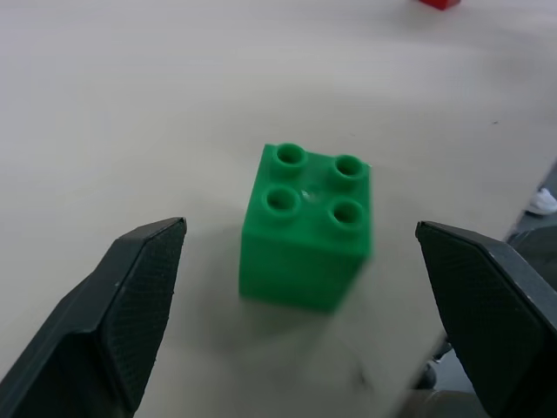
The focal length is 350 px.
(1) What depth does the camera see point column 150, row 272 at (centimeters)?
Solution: It's roughly 7.3 centimeters from the lens.
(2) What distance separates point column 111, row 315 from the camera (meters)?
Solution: Roughly 0.058 meters from the viewpoint.
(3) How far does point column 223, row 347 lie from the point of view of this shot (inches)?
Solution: Point column 223, row 347 sits about 3.7 inches away.
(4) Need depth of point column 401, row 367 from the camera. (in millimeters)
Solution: Looks like 97 millimeters.
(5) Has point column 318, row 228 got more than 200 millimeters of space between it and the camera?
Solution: No
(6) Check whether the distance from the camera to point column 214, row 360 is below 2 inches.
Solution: No
